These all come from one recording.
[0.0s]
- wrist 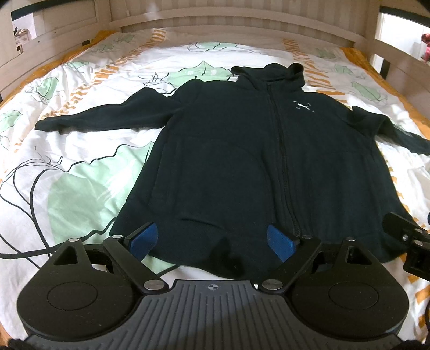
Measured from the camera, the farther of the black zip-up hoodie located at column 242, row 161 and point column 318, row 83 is point column 318, row 83.
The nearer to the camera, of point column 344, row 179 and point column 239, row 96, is point column 344, row 179.
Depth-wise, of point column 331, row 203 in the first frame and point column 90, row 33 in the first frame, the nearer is point column 331, row 203 in the first frame.
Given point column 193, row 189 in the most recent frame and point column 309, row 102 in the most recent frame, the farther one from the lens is point column 309, row 102 in the most recent frame.
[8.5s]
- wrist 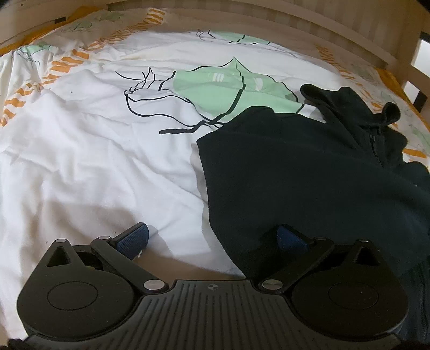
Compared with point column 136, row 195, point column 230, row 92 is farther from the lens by 121 millimeters.
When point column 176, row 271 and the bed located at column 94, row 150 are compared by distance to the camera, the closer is point column 176, row 271.
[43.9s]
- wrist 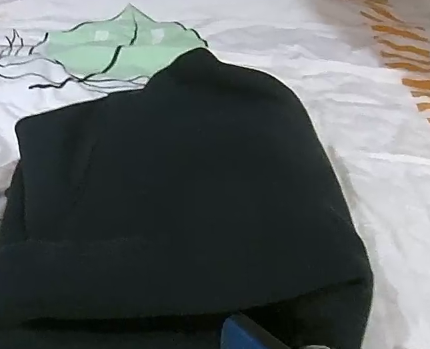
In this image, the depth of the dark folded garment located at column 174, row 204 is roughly 237 millimeters.
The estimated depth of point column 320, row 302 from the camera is 206 millimeters.
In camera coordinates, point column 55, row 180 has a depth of 255 millimeters.
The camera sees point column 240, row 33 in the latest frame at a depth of 648 millimeters.
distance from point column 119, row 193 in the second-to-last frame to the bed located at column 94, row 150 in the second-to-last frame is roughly 49 millimeters
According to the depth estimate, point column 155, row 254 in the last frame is 205 millimeters from the camera.
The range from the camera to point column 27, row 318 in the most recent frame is 183 millimeters.
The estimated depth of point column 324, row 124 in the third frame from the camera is 457 millimeters.
